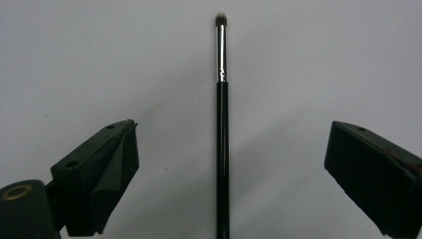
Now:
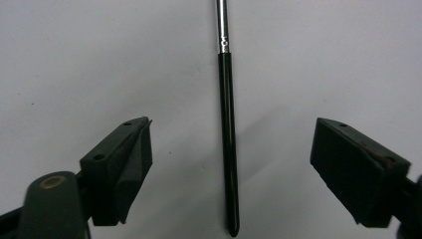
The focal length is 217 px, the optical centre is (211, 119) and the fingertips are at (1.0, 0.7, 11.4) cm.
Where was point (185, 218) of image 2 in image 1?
out of view
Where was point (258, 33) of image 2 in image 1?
[252, 68]
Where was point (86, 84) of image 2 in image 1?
[97, 101]
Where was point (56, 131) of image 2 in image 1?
[61, 142]
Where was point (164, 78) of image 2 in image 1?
[167, 100]
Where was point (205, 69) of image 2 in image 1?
[204, 95]
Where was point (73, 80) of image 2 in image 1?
[86, 97]
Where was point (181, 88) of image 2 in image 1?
[182, 110]
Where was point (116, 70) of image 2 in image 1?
[126, 91]
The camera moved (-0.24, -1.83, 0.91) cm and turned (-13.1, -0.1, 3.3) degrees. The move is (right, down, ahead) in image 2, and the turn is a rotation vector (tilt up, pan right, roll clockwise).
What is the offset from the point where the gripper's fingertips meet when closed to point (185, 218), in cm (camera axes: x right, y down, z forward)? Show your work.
In image 1: out of view, so can't triangulate
Depth: about 12.7 cm
Right of the camera = (x - centre x) * depth / focal length = (185 - 211) * 12.7 / 217 = -1.5 cm
Down from the camera = (y - centre y) * depth / focal length = (218 - 119) * 12.7 / 217 = 5.8 cm
Offset = (right, down, depth) - fingertips = (-1.5, 5.8, 12.7) - (1.0, 0.7, 11.4) = (-2.5, 5.1, 1.3) cm
Is that point where the fingertips would close? no
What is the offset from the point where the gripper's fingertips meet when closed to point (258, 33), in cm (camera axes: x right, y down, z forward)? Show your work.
In image 1: (252, 68)
Lens distortion: small
With the camera's turn undone = (252, 68) rotated by (13.1, 0.1, -3.3) degrees = (251, 9)
Disparity in y = 9 - 33 = -24 px
Pixels from centre = 9 - 119 = -110 px
Depth = (focal length * move down - pixels from centre * move ahead) / disparity = (217 * (-1.83) - (-110) * 0.91) / (-24) = (-397.11 - (-100.1)) / (-24) = -297.01 / (-24) = 12.4 cm
Right of the camera = (x - centre x) * depth / focal length = (258 - 211) * 12.4 / 217 = 2.7 cm
Down from the camera = (y - centre y) * depth / focal length = (33 - 119) * 12.4 / 217 = -4.9 cm
Offset = (right, down, depth) - fingertips = (2.7, -4.9, 12.4) - (1.0, 0.7, 11.4) = (1.7, -5.6, 1.0) cm
Is that point where the fingertips would close? no
